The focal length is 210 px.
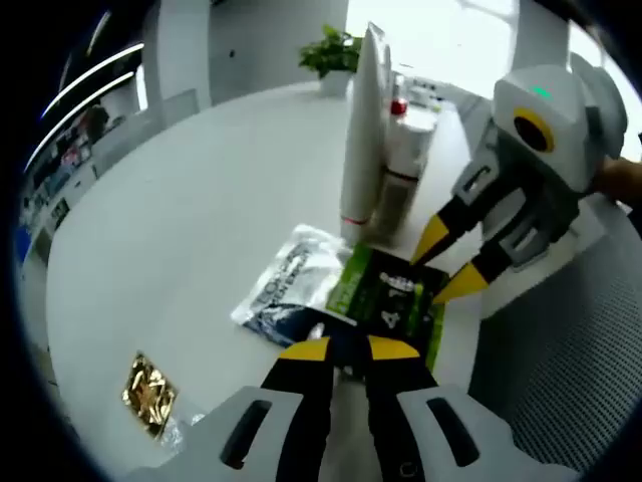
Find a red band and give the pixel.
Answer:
(398, 107)

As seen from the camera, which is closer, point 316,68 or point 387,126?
point 387,126

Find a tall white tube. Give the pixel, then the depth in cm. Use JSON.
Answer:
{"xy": [360, 131], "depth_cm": 11.9}

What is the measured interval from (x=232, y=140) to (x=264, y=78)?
2.497 metres

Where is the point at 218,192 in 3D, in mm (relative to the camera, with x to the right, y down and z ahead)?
(-175, -78, 261)

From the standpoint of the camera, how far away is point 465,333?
0.491 feet

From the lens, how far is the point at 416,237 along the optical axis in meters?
0.220

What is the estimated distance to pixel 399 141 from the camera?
131 mm

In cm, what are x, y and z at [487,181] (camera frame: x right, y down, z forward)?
(10.3, -4.7, 12.0)

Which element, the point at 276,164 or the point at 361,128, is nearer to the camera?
the point at 361,128

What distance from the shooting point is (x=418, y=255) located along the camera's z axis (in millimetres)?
162

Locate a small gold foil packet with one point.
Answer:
(148,391)

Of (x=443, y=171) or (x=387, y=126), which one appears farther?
(x=443, y=171)

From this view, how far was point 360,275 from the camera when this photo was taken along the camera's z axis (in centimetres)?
18.0

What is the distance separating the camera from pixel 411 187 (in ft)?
0.496

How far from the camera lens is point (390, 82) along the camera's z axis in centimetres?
11.7

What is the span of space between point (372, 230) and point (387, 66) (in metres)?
0.139

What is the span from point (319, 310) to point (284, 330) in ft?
0.103

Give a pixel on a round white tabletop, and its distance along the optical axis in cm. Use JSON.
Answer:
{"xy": [180, 201], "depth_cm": 24.9}

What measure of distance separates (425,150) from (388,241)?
0.101 metres

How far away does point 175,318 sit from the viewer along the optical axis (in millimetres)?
141
